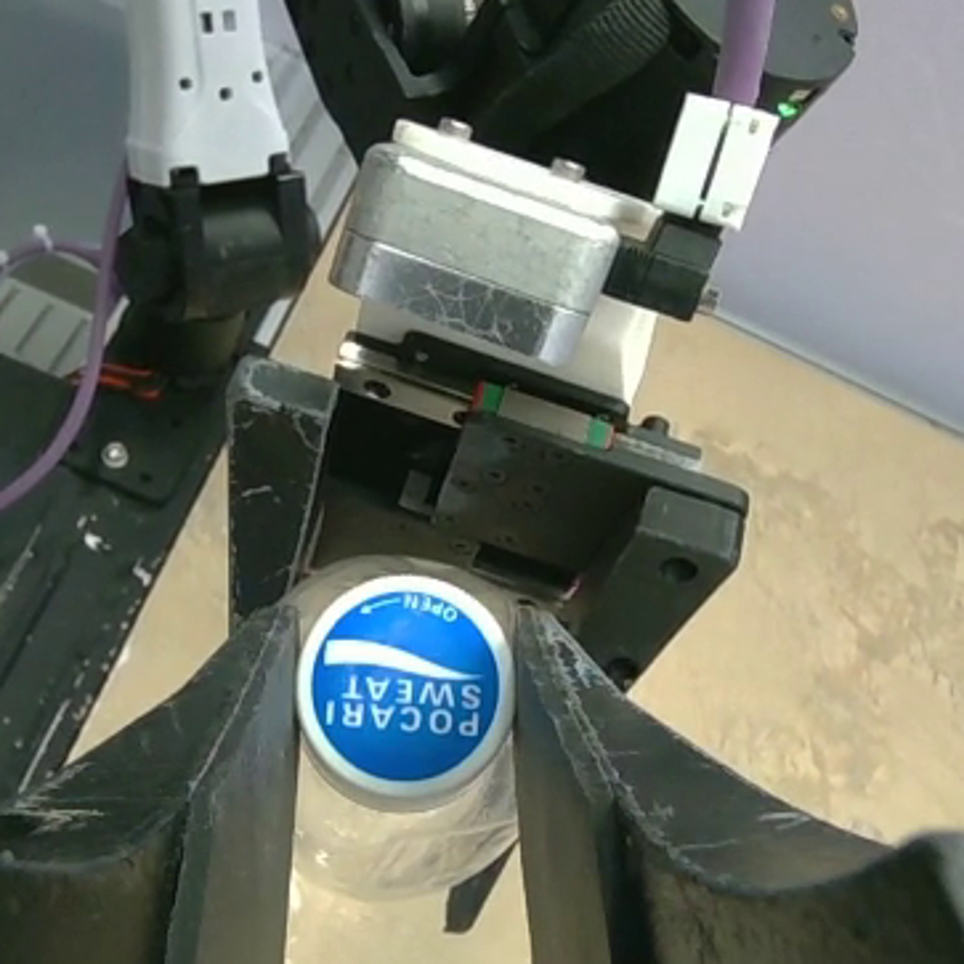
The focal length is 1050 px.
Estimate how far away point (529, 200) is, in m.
0.160
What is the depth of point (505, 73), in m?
0.252
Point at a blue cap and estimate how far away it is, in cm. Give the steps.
Location: (407, 702)
Opposite edges: (404, 574), (404, 800)
Apparent span = 800 - 574 = 226 px
True span ≈ 2.8 cm
Distance = focal length × true span / apparent span = 1050 × 2.8 / 226 = 13.0 cm
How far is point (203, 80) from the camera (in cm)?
45.0
